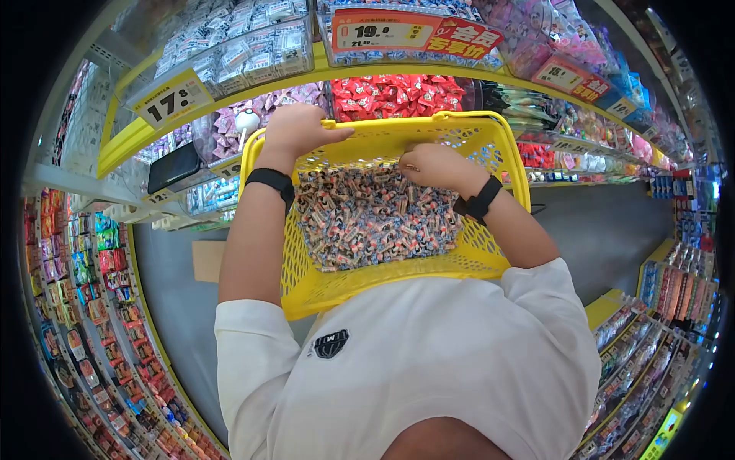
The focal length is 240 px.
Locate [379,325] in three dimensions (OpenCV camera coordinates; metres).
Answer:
(0.004, 0.087, 0.223)

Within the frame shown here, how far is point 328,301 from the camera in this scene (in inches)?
13.69

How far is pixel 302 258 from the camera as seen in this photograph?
51.2 centimetres

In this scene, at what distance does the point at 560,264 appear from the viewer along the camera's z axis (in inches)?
10.50

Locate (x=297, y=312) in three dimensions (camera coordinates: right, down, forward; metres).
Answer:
(-0.123, 0.114, 0.339)

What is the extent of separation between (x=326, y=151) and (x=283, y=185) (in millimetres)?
157

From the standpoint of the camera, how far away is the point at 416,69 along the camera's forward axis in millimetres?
247

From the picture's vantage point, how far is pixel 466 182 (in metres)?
0.336

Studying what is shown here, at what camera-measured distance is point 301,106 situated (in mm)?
298

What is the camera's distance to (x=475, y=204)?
342mm

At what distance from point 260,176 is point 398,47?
22.9 cm

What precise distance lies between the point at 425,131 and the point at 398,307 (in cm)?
30.0

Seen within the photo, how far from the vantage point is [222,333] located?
0.191m

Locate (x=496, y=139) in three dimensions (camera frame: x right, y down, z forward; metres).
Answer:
(0.233, -0.192, 0.383)

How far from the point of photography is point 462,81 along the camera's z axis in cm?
36.8
